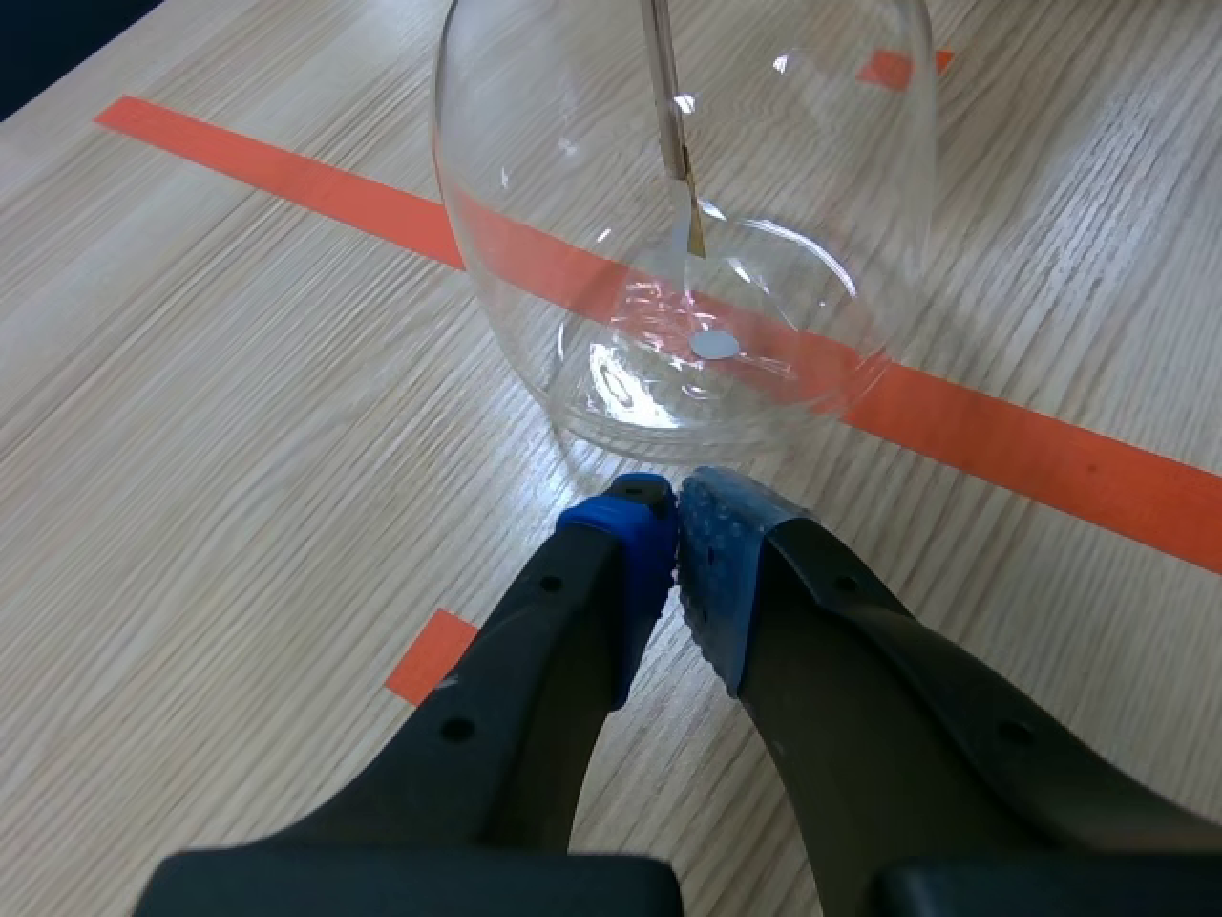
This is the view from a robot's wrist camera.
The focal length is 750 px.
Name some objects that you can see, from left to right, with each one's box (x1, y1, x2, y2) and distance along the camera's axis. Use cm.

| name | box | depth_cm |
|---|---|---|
| orange tape strip | [97, 97, 1222, 573] | 13.8 |
| orange tape strip | [386, 609, 477, 705] | 15.9 |
| orange tape strip | [857, 50, 955, 92] | 22.3 |

